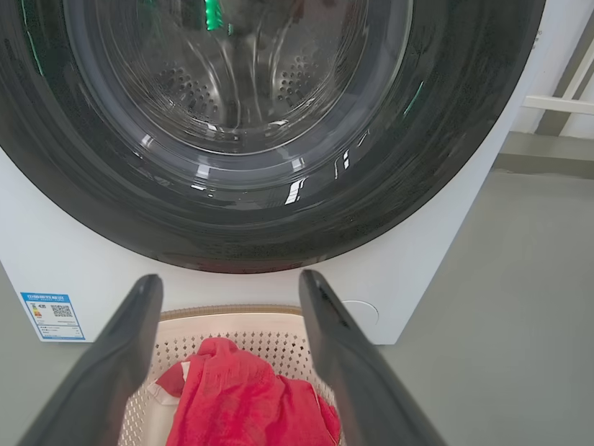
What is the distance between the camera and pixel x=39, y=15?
238 mm

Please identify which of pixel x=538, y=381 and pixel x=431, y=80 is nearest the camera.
pixel x=431, y=80

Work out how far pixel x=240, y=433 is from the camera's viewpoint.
358 mm

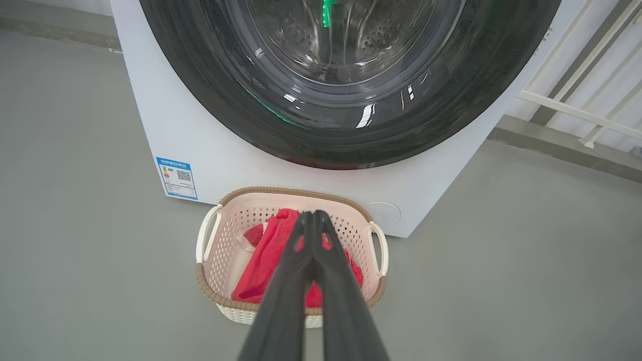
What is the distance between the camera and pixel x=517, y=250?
640 mm

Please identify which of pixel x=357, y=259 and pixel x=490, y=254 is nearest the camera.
pixel x=357, y=259

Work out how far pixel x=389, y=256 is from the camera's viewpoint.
543 mm

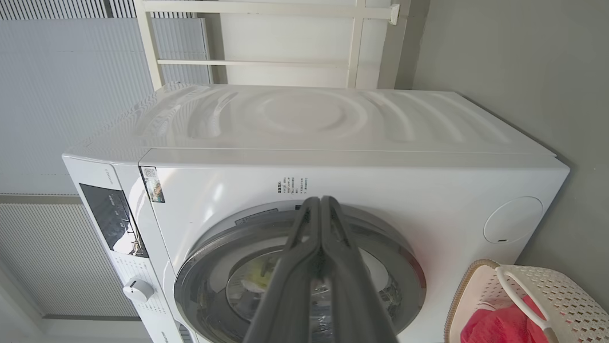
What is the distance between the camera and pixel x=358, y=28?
982 mm

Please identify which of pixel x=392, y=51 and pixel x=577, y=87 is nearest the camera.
pixel x=577, y=87

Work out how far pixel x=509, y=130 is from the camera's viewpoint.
525 mm

